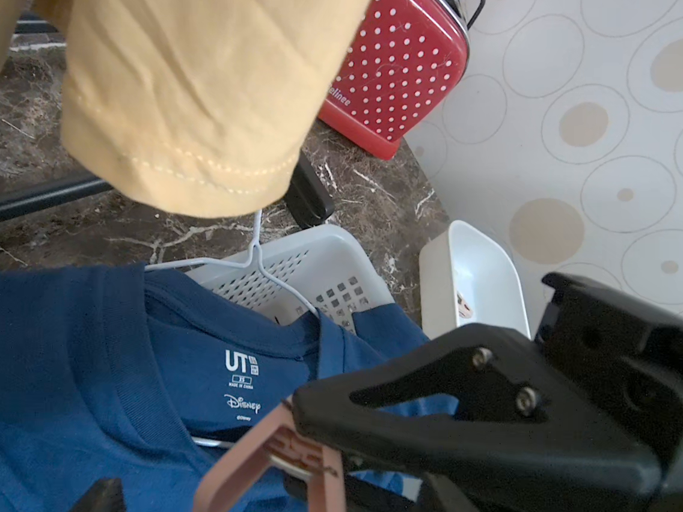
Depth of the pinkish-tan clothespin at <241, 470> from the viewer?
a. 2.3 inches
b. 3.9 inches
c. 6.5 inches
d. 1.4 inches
b. 3.9 inches

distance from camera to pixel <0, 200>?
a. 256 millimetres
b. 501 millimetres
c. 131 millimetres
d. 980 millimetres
a. 256 millimetres

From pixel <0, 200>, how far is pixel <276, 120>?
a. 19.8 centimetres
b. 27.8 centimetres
b. 27.8 centimetres

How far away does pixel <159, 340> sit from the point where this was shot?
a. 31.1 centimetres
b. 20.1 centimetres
b. 20.1 centimetres

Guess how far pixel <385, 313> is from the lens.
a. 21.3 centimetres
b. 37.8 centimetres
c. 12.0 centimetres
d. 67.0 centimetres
b. 37.8 centimetres

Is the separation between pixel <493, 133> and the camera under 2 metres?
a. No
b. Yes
b. Yes

